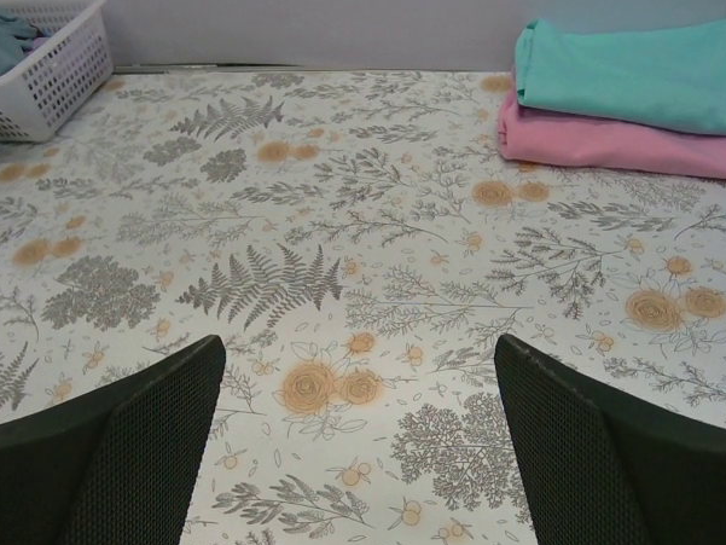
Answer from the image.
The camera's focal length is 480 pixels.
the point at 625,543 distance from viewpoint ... 74 mm
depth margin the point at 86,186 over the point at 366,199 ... 80 mm
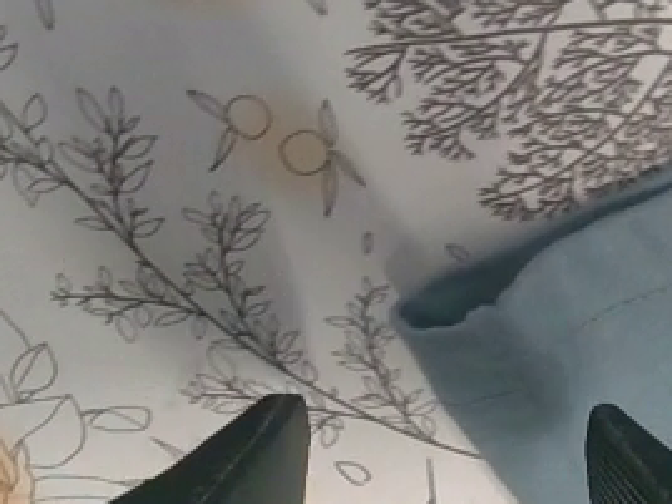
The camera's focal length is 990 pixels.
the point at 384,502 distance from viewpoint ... 176 mm
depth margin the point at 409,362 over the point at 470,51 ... 29 mm
